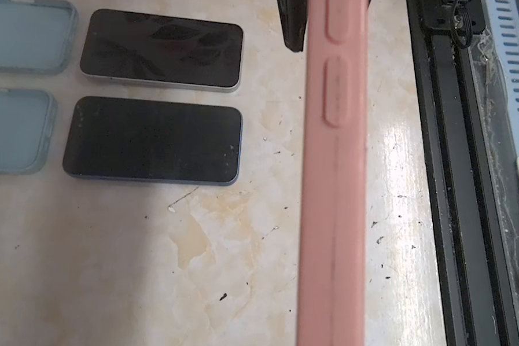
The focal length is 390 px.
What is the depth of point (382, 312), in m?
0.33
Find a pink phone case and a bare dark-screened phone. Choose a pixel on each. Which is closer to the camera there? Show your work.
Pink phone case: at (332, 197), depth: about 6.3 cm
Bare dark-screened phone: at (162, 47), depth: about 37.9 cm
Depths: 6.3 < 37.9
Closer: pink phone case
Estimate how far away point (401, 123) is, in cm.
39.1
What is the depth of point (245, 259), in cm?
33.1
